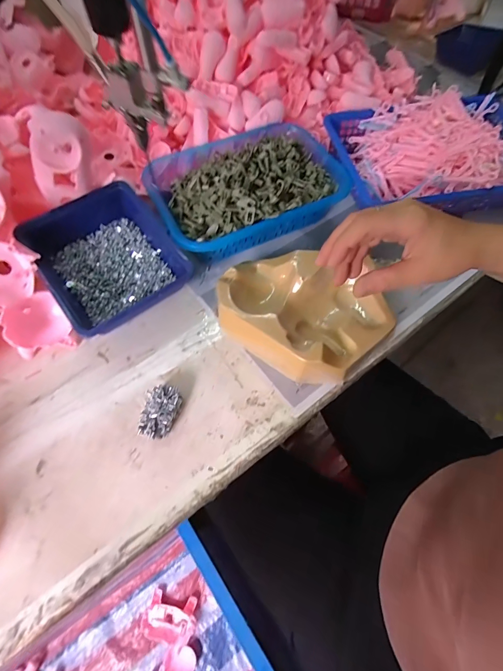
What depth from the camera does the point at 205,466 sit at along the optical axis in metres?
0.33

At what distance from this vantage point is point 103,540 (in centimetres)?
29.6

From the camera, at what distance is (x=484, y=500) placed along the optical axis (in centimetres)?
26.1

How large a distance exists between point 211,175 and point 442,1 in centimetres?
78.5

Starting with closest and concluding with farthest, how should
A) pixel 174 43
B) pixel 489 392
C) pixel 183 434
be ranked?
pixel 183 434 → pixel 174 43 → pixel 489 392

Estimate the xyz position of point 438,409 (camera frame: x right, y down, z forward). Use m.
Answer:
(0.290, 0.114, 0.505)

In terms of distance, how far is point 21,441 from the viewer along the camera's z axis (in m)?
0.34

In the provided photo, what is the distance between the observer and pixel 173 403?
0.34 m

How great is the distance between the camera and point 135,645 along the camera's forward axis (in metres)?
0.78

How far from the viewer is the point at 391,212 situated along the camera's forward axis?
0.26 m

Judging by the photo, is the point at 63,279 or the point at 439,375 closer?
the point at 63,279

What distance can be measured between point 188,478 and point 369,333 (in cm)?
24.5

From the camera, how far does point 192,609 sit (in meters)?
0.80

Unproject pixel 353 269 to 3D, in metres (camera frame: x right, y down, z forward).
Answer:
(0.102, -0.066, 0.326)

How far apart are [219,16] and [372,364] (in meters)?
0.54

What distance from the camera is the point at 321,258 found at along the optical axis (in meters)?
0.29

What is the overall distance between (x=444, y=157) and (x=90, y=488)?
0.58 metres

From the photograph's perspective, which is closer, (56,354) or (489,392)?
(56,354)

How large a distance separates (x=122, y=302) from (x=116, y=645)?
88.9 centimetres

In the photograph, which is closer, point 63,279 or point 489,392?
point 63,279

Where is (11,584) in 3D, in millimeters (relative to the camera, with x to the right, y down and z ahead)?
(-206, 213, 280)

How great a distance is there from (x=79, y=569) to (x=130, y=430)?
0.12m

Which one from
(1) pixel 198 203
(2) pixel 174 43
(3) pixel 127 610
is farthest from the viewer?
(3) pixel 127 610
